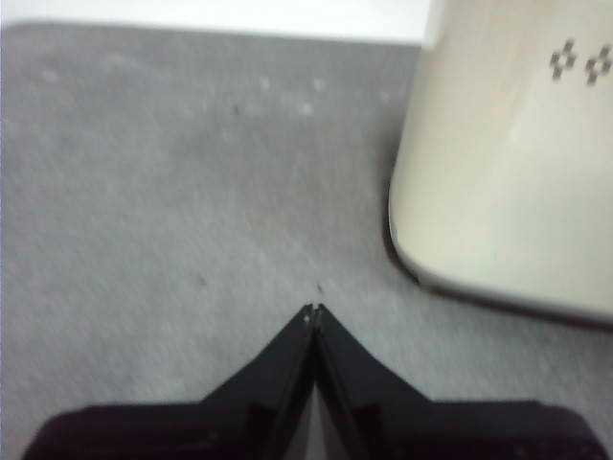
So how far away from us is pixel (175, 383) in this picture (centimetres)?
Approximately 21.4 centimetres

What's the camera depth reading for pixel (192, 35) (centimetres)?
Approximately 63.4 centimetres

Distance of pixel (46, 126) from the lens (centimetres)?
Approximately 40.3 centimetres

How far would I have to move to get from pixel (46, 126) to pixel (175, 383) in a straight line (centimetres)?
Approximately 31.1 centimetres

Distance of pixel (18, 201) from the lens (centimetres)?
Approximately 31.4 centimetres

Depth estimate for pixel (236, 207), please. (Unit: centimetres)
Approximately 32.7 centimetres

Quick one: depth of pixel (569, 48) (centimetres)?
Approximately 16.4 centimetres

